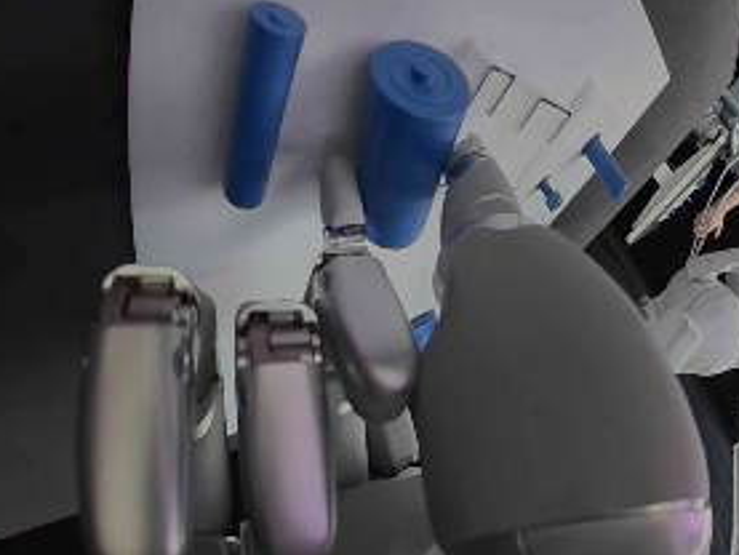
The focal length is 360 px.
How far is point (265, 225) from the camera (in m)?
0.136
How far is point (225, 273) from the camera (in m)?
0.140
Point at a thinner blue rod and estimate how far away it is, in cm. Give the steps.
Pixel: (262, 105)
Edge pixels: (241, 206), (281, 7)
Apparent size = √((281 - 241)² + (206 - 7)²) = 203 px
Physical size ≈ 4.8 cm
Depth = focal length × physical size / apparent size = 360 × 4.8 / 203 = 8.5 cm
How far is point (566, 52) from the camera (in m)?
0.168
